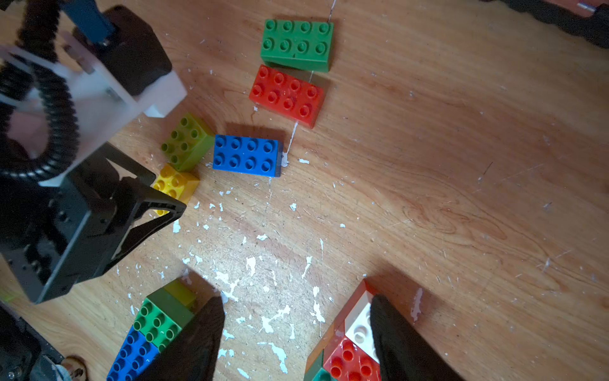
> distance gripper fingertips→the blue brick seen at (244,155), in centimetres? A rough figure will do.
15
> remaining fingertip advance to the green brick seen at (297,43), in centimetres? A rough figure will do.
16
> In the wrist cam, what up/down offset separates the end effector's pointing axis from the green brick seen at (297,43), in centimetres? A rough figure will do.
up 11
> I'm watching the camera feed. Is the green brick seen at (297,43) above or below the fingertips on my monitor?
above
